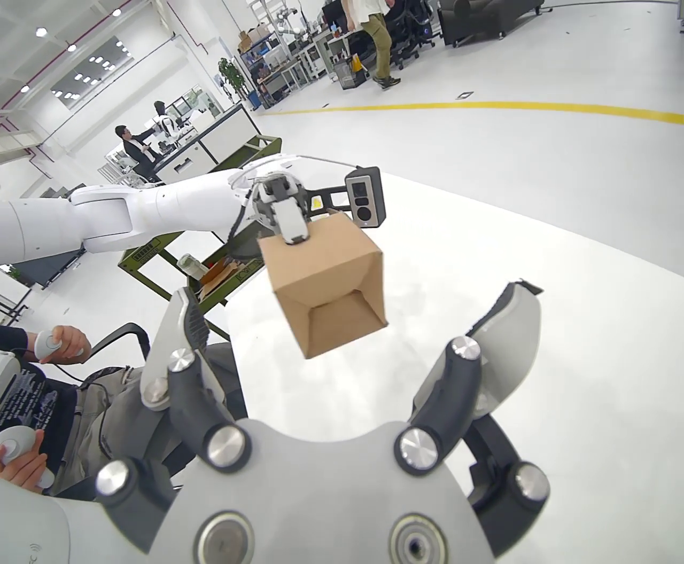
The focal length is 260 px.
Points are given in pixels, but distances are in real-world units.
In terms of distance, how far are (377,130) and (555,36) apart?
2043 mm

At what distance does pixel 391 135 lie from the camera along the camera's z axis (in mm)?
2393

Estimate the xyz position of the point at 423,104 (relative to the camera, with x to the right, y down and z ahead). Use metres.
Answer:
(0.962, -1.724, 2.507)

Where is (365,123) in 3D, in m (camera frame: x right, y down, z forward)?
(0.407, -1.707, 2.854)

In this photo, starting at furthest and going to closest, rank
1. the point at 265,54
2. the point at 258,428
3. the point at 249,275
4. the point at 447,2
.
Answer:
1. the point at 265,54
2. the point at 447,2
3. the point at 249,275
4. the point at 258,428

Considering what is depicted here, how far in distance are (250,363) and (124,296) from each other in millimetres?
2779

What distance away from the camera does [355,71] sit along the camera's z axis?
3.767 m

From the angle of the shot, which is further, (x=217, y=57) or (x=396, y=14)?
(x=217, y=57)

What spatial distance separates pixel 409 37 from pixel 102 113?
5.412m

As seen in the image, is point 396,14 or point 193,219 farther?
point 396,14

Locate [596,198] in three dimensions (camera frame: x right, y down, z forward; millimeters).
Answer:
(1231, -346, 1061)

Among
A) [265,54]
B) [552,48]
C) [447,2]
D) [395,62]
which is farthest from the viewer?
[265,54]

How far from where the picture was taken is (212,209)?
40.5 cm

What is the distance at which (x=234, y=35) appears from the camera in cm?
443.5

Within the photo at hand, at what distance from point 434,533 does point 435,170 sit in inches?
79.85

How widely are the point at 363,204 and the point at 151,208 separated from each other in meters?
0.355

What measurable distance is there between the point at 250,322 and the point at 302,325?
1.521 feet

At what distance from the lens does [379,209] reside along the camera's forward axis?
0.996ft

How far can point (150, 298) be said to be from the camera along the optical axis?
234.5cm

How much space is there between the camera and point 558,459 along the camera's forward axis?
0.235m

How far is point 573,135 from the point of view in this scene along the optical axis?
1.336m

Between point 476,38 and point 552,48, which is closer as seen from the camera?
point 552,48

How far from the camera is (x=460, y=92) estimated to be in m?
2.310
